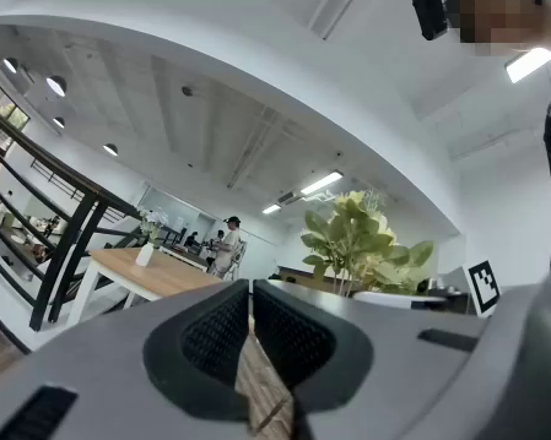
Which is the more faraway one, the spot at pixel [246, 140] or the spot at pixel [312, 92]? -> the spot at pixel [246, 140]
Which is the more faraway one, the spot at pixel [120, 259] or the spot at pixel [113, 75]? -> the spot at pixel [113, 75]
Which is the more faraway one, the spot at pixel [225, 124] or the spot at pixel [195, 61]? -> the spot at pixel [225, 124]
